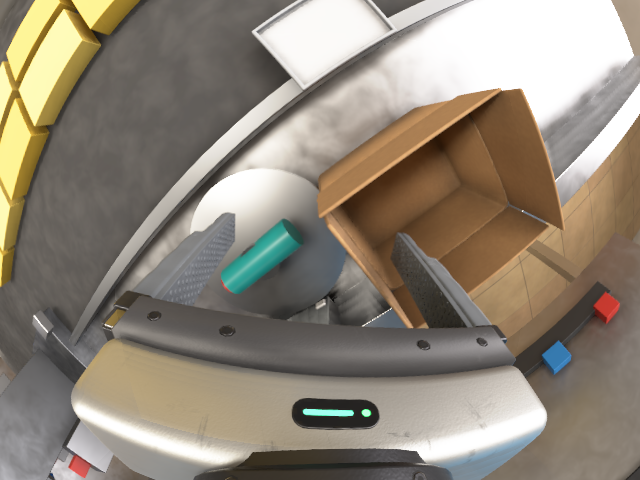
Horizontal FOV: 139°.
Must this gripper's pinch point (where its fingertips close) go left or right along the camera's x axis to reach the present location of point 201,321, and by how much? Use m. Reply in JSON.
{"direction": "left", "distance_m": 0.031}

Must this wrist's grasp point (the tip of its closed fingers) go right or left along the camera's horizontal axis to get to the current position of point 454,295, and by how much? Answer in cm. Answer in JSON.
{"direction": "right", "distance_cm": 7.3}

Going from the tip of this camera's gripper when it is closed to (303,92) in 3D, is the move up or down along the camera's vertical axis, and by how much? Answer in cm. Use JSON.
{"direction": "up", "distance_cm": 17.3}

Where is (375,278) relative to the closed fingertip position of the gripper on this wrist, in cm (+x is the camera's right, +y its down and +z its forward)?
(4.6, 3.2, -1.1)

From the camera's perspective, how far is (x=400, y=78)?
30.5 cm

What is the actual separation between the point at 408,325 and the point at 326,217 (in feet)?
0.357

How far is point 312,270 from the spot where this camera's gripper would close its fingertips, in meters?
0.158

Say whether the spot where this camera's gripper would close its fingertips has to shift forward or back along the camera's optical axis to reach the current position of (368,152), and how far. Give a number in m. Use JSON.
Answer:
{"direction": "forward", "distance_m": 0.049}

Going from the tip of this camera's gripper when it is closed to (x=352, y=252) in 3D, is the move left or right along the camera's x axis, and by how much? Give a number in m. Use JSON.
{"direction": "right", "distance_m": 0.025}

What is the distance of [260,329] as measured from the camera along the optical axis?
0.235 feet

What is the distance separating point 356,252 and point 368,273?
2.7 centimetres

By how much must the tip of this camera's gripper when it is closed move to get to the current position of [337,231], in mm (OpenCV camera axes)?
(15, -3, -38)

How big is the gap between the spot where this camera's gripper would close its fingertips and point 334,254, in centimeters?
14.9

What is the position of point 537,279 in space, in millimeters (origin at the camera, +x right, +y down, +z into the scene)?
(1669, 303, 1532)

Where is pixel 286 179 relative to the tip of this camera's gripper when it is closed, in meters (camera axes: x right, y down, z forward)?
(-0.037, -0.071, 0.107)

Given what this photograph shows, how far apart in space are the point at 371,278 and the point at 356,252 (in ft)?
0.094

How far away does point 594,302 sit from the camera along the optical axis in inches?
16.22

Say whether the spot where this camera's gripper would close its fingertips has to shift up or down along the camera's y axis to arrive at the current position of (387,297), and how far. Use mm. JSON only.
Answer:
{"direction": "down", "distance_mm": 45}

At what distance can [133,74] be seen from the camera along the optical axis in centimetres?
27.1

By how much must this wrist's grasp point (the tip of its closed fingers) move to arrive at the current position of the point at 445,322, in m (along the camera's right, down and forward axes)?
(0.067, 0.044, -0.090)
